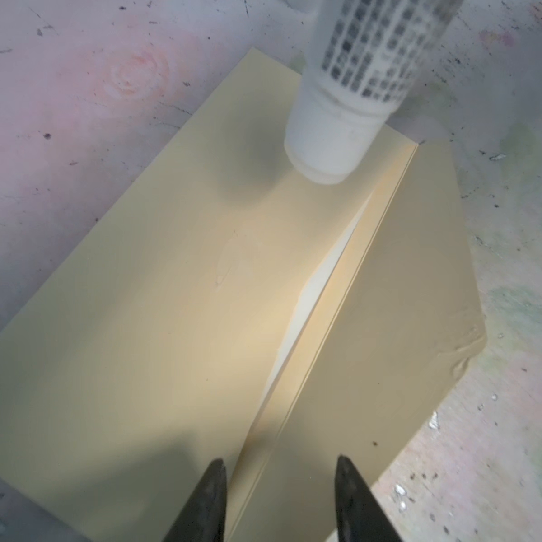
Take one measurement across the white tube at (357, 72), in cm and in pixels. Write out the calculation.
Real span ≈ 2.4 cm
Opposite edges: (308, 43), (403, 100)
Apparent span = √((403 - 308)² + (100 - 43)²) = 111 px
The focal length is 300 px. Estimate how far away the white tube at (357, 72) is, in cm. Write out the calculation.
Distance = focal length · real span / apparent span = 300 · 2.4 / 111 = 6.5 cm
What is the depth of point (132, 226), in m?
0.139
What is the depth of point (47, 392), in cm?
11.4
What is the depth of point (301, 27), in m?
0.194
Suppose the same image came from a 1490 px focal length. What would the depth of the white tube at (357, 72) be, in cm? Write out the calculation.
Distance = focal length · real span / apparent span = 1490 · 2.4 / 111 = 32.2 cm
